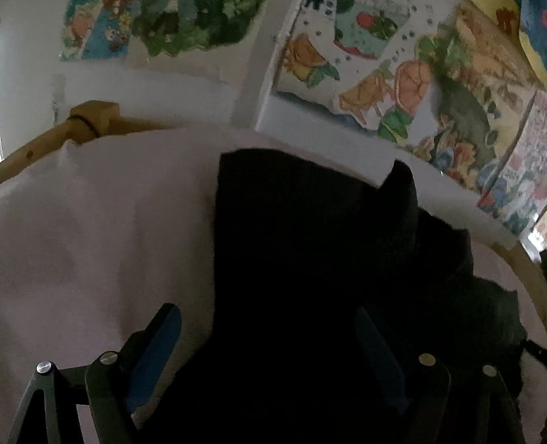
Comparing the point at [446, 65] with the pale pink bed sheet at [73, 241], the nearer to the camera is the pale pink bed sheet at [73, 241].
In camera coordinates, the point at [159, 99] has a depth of 42 cm.
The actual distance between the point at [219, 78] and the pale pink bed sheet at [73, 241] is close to 37 cm.
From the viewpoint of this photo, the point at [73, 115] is 35 cm away.
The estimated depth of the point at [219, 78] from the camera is 39 cm.
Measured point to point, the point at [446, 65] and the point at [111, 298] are 58 cm apart.
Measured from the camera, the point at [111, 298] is 14 cm away.
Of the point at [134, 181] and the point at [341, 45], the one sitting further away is the point at [341, 45].
